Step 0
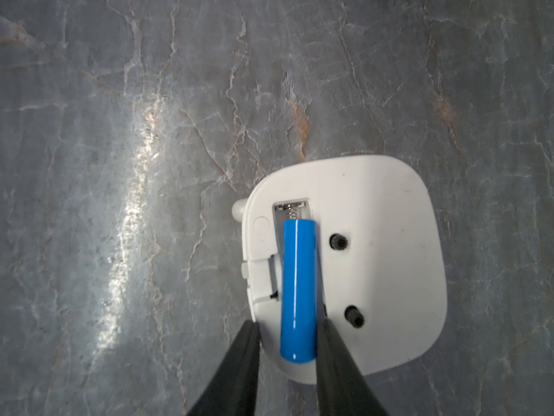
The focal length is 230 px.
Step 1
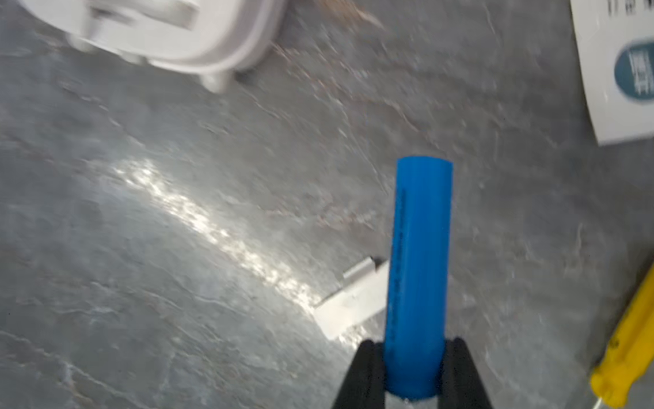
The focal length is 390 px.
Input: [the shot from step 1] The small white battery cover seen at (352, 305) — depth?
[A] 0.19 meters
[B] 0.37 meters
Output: [A] 0.19 meters
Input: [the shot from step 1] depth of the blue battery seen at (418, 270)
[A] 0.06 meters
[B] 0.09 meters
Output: [B] 0.09 meters
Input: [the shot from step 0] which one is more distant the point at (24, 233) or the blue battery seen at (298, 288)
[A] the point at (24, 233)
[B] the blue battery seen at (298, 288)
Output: [A] the point at (24, 233)
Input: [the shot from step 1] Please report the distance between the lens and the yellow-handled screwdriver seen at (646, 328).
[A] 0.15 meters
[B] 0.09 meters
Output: [A] 0.15 meters
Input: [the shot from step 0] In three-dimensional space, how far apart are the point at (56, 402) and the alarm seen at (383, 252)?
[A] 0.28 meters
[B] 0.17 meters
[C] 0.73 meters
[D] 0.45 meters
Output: [B] 0.17 meters
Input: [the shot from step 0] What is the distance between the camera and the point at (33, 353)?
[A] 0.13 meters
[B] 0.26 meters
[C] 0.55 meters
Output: [A] 0.13 meters
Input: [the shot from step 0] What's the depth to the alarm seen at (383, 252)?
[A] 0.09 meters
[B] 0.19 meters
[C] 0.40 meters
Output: [A] 0.09 meters
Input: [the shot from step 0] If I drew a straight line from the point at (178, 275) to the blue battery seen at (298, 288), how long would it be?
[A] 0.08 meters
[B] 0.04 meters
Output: [A] 0.08 meters
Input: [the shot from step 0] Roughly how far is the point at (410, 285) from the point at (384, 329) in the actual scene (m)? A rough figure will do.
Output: 0.02 meters.
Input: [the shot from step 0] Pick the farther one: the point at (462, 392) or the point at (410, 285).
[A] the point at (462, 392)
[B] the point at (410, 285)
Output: [A] the point at (462, 392)
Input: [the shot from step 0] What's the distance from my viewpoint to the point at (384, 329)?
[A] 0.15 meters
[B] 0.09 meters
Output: [B] 0.09 meters
